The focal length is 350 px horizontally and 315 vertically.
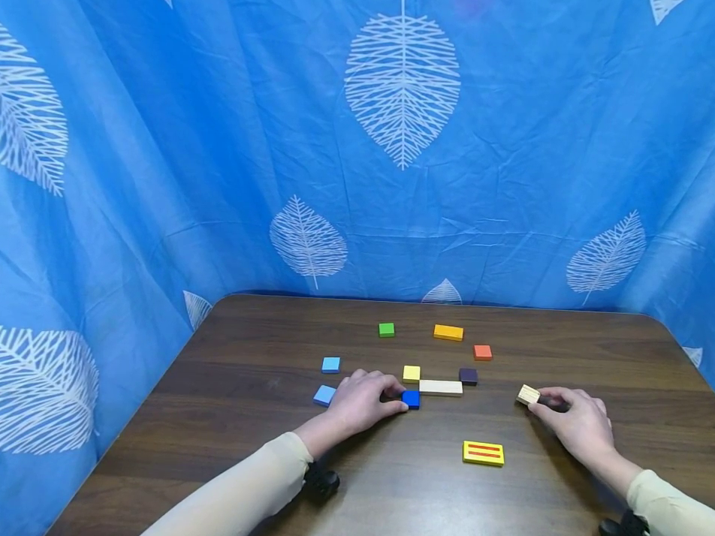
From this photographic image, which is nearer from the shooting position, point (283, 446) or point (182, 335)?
point (283, 446)

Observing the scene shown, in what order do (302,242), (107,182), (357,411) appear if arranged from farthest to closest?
(302,242), (107,182), (357,411)

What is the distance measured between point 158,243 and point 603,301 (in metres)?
0.941

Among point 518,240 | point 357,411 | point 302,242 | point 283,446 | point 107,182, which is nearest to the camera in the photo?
point 283,446

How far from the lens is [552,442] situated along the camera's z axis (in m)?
0.514

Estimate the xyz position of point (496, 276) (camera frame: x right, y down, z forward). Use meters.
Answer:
(0.309, 0.021, 0.752)

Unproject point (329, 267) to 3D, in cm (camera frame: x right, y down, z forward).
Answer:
(-6.0, -0.3, 78.3)

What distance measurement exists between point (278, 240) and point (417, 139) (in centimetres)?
36.8

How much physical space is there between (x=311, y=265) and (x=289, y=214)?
0.470ft

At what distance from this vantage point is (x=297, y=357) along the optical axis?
2.266ft

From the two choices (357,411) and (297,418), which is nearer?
(357,411)

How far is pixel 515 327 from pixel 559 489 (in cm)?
32.3

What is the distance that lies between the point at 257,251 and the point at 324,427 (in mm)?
472

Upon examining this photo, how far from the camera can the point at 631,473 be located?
381 mm

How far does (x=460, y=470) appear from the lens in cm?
50.2

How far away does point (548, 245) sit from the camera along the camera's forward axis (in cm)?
65.2

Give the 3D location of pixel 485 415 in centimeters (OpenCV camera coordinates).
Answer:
(21.2, 27.4, 56.6)

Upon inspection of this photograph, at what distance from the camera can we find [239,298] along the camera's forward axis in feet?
2.663

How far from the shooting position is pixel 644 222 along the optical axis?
0.595 metres

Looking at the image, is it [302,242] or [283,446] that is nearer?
[283,446]

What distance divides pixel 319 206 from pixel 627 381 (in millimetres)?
670

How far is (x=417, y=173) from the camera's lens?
595 mm

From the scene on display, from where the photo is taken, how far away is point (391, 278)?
0.775 meters
